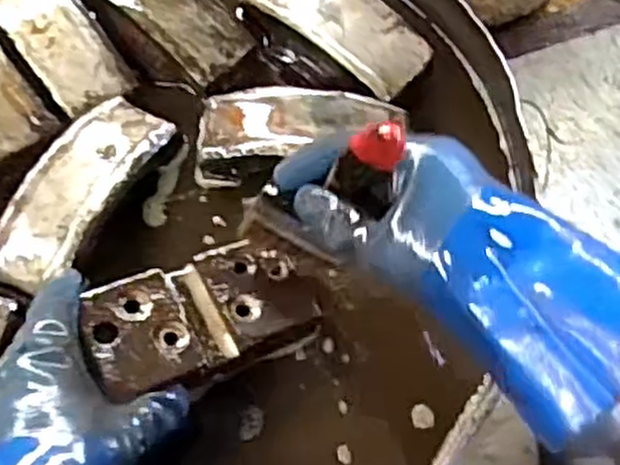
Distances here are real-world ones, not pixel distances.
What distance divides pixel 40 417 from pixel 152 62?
309 millimetres

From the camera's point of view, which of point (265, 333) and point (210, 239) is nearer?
point (265, 333)

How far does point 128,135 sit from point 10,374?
7.81 inches

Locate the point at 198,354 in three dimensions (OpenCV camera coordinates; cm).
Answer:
(-6.8, 7.5, 49.9)

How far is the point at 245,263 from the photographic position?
0.54m

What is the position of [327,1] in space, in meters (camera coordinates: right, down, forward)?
(0.015, -0.181, 0.602)

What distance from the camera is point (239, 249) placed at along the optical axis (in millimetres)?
539

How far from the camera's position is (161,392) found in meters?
0.49

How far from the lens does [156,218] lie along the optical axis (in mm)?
590

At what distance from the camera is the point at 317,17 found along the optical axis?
0.60 meters

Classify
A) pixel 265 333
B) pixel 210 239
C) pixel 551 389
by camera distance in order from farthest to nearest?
pixel 210 239 → pixel 265 333 → pixel 551 389

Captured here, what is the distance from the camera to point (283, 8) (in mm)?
614

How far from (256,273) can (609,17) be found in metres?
0.75

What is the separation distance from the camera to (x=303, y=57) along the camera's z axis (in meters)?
0.61

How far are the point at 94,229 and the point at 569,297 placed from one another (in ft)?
1.10

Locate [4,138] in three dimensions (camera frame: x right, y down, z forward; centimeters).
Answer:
(-22.1, -7.0, 58.9)

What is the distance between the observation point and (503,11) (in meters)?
1.04

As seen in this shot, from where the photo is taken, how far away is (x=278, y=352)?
544mm

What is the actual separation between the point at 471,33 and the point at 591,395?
343 millimetres

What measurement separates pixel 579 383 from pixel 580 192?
653mm

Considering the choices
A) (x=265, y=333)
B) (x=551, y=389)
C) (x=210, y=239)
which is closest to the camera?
(x=551, y=389)

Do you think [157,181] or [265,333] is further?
[157,181]
